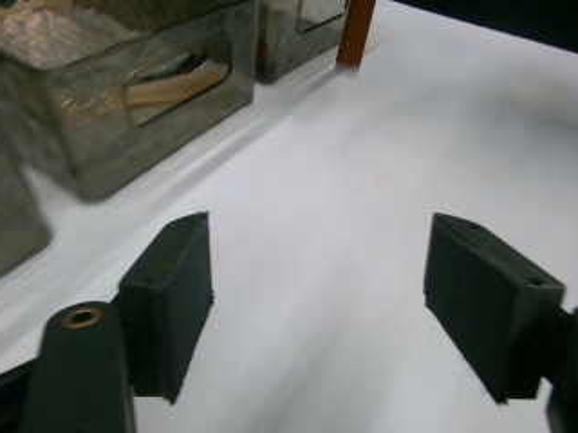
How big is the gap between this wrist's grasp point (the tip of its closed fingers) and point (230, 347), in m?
0.078

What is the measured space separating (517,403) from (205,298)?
0.148 meters

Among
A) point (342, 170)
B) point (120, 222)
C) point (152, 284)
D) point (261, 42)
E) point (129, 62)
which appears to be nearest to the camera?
point (152, 284)

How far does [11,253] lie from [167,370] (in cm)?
14.4

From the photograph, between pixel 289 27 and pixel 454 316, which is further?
pixel 289 27

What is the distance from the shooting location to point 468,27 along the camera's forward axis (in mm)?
462

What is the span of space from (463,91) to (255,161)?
0.217m

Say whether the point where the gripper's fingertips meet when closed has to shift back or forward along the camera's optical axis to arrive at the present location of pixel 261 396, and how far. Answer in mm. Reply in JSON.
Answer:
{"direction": "forward", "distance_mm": 40}

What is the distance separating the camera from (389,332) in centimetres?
17.9

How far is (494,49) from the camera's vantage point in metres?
0.426

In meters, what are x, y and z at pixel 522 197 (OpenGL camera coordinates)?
(0.153, 0.012, -0.257)

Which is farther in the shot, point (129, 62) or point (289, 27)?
point (289, 27)

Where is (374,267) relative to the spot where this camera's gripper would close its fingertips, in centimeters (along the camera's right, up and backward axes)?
(3.6, -1.9, -9.0)

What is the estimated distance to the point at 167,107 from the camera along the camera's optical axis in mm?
220

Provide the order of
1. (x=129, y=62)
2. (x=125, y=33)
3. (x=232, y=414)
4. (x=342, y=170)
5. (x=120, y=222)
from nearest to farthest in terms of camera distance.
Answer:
(x=232, y=414)
(x=129, y=62)
(x=120, y=222)
(x=342, y=170)
(x=125, y=33)

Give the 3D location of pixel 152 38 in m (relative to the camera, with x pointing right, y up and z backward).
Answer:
(-0.066, 0.086, -0.189)

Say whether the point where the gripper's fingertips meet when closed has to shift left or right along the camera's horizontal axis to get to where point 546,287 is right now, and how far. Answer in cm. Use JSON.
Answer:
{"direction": "right", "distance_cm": 3.5}

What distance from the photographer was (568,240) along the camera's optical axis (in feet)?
0.772

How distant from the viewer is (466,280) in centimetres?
8.2

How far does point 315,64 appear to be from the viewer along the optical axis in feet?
1.163

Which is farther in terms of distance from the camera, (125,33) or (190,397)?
(125,33)

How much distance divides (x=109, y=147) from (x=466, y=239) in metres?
0.176

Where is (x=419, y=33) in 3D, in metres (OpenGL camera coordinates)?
(0.145, 0.203, -0.432)

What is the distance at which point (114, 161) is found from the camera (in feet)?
0.672

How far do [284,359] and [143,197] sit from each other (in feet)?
0.391

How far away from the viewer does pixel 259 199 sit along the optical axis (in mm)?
228

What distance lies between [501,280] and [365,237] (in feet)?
0.480
